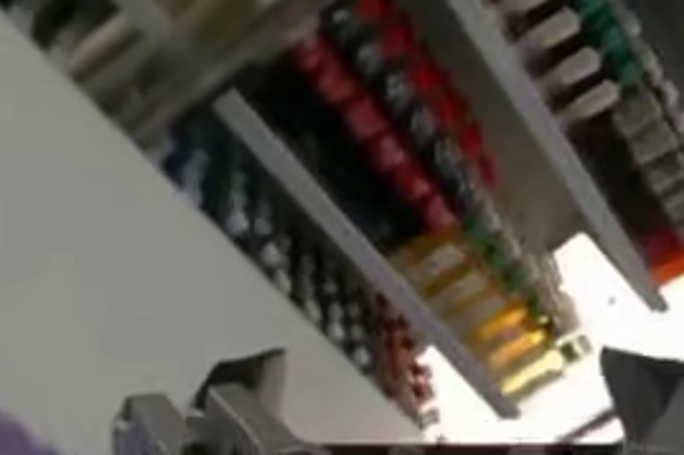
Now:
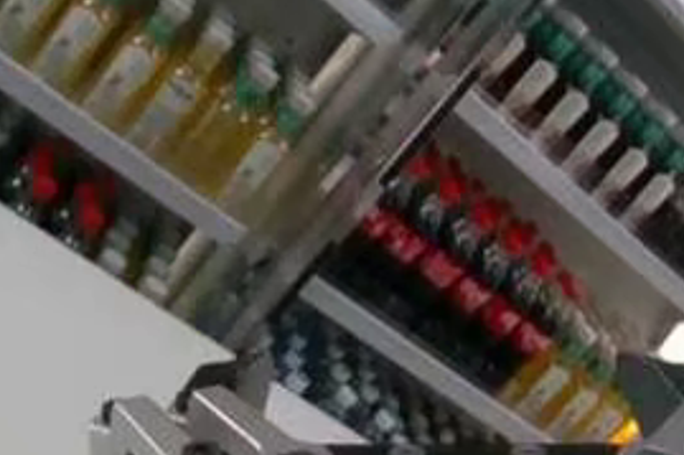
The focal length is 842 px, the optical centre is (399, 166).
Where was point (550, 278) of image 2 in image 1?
[471, 157]
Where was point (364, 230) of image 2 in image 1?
[296, 57]
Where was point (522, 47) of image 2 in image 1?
out of view
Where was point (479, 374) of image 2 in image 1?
[378, 234]
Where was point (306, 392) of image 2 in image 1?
[201, 206]
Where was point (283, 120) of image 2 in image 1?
out of view
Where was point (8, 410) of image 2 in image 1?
out of view
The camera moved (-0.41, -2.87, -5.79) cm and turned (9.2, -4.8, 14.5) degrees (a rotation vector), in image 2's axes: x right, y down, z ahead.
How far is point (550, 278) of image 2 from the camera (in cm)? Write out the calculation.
In image 1: (471, 157)
Lens distortion: small
Corrected for the turn = (471, 157) rotated by (-9.2, 4.8, -14.5) degrees = (556, 265)
Disparity in y = 265 - 278 = -13 px
Pixels from centre = 265 - 166 = 99 px
Depth = (focal length × move down - pixels from centre × move ahead) / disparity = (842 × (-2.87) - 99 × (-5.79)) / (-13) = (-2416.54 - (-573.21)) / (-13) = -1843.33 / (-13) = 141.8 cm
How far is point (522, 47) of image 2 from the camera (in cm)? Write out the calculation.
In image 1: out of view, so can't triangulate
Depth ≈ 125.6 cm
